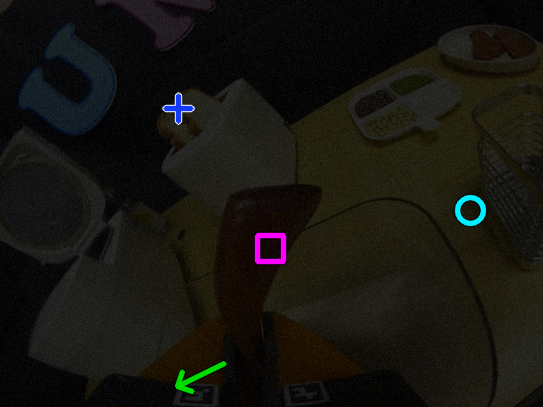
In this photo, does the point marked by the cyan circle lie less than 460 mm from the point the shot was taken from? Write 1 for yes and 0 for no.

1

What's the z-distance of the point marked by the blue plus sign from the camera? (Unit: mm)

Around 305 mm.

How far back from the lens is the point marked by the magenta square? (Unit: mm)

Its depth is about 86 mm.

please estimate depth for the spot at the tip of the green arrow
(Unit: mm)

Its depth is about 61 mm.

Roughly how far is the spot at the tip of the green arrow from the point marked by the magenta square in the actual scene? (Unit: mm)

Close to 63 mm.

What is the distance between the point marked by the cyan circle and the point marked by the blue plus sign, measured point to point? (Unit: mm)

Roughly 355 mm.

